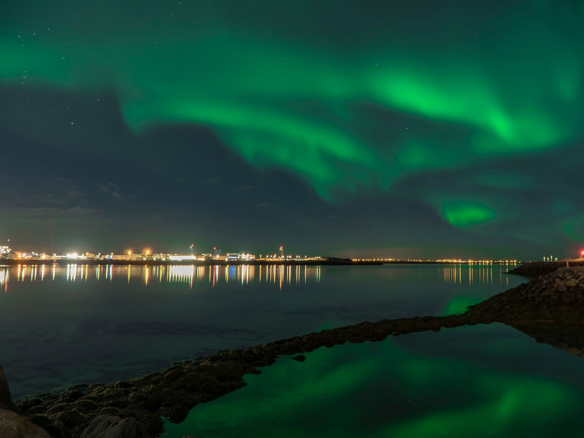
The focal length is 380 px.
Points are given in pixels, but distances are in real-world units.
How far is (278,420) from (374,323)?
13415 mm

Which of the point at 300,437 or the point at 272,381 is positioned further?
the point at 272,381

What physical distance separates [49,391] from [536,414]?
13695 millimetres

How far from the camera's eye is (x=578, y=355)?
14286 millimetres

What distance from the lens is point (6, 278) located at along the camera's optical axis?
6974 centimetres

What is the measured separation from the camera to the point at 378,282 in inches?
2842

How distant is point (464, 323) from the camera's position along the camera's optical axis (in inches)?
872

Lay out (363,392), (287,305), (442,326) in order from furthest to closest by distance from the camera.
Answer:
(287,305)
(442,326)
(363,392)

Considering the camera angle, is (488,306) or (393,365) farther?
(488,306)

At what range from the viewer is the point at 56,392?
11689 mm

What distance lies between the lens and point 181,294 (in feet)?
148

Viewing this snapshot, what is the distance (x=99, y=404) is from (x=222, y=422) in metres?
3.39

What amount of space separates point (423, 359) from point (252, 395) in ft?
23.4

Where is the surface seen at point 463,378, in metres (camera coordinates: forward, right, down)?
(11.97, 5.48, 5.10)

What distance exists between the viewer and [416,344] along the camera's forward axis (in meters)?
17.3

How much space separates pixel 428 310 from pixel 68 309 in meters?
30.5

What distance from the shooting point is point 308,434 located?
27.4ft

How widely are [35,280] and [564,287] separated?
7505 centimetres

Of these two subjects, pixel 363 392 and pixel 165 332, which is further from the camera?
pixel 165 332

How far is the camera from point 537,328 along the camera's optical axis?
19810 millimetres

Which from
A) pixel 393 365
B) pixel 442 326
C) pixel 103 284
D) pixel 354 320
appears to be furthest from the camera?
pixel 103 284

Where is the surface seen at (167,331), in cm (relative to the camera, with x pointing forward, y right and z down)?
(2255, -735, 666)

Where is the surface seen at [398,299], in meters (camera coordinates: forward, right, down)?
(41.39, 11.74, 8.92)
